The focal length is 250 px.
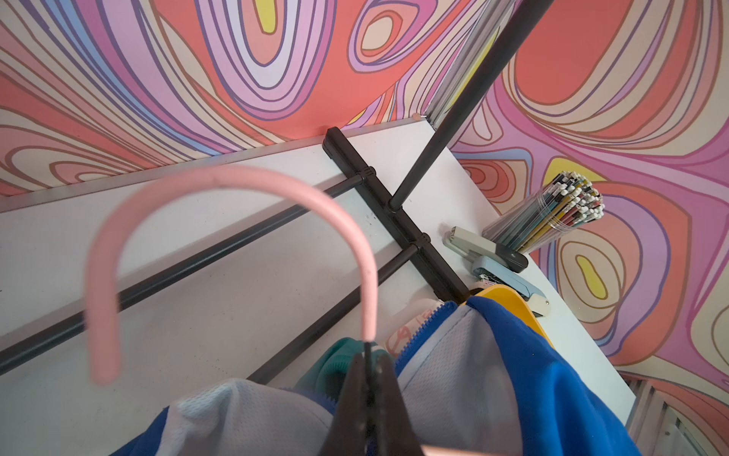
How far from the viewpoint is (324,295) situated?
0.39 m

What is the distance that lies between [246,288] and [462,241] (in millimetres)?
376

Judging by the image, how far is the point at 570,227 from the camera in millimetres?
411

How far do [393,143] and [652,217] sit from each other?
0.48 meters

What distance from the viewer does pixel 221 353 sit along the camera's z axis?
1.024 ft

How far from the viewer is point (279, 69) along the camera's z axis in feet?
1.33

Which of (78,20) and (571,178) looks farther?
(571,178)

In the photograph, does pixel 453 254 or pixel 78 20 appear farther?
pixel 453 254

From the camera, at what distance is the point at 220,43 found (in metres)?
0.34

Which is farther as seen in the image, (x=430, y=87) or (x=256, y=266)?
(x=430, y=87)

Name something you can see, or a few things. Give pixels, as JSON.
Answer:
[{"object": "pink coated hanger", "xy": [236, 177]}]

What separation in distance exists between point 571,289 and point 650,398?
0.710 feet

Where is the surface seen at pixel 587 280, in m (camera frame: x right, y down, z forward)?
(0.468, 0.111, 0.538)

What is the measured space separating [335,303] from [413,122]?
49.7 centimetres

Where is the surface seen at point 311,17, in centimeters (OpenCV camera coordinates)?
(-7.9, -28.1, 37.0)

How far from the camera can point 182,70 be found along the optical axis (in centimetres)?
33.4

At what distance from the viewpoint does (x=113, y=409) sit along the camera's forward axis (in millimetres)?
262

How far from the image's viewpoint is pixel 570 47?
1.479 ft
